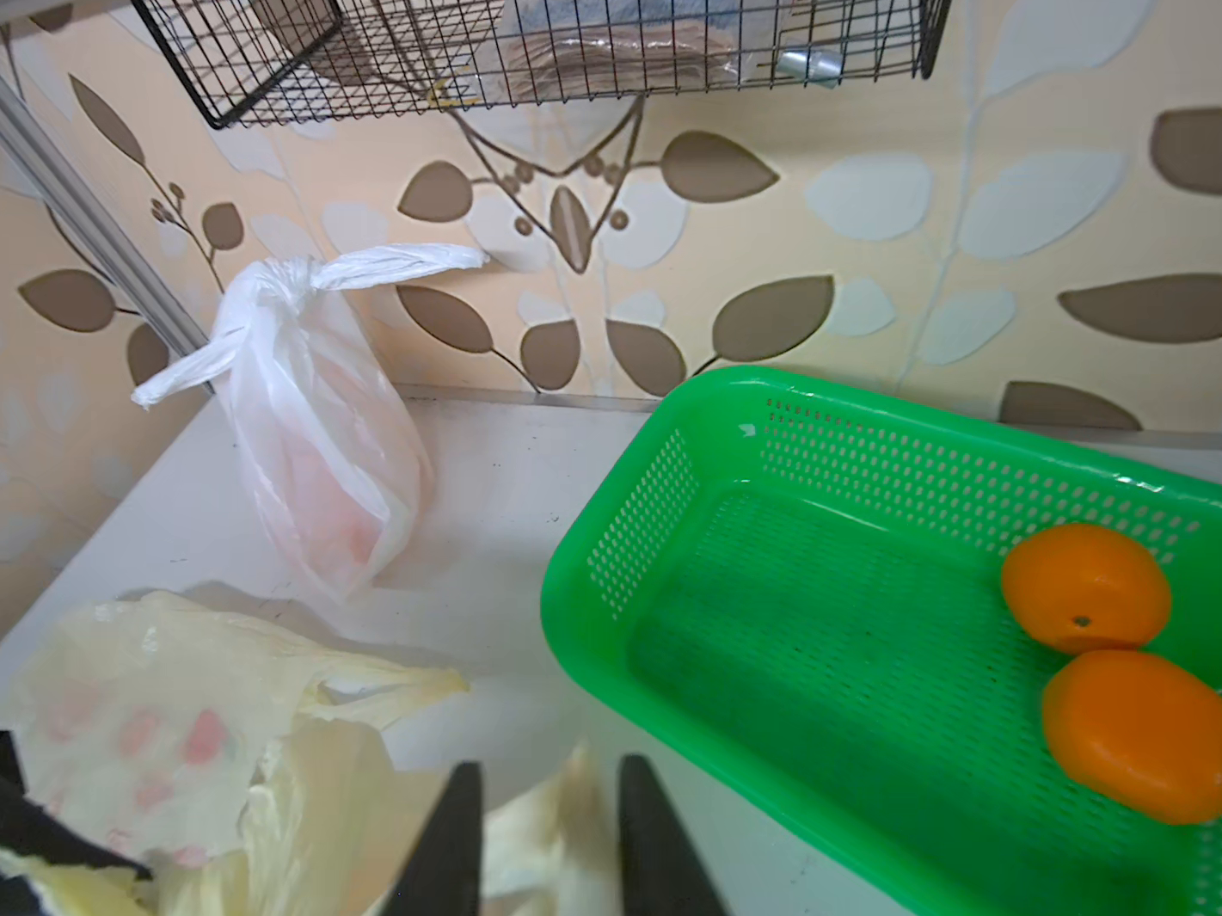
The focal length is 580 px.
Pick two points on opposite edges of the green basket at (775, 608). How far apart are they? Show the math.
Physical size ≈ 26.0 cm
Edges: (916, 911), (1043, 438)
Size in the image = √((1043 − 916)² + (911 − 438)²) = 490 px
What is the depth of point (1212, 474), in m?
0.42
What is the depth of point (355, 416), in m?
0.48
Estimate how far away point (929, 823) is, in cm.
32.8
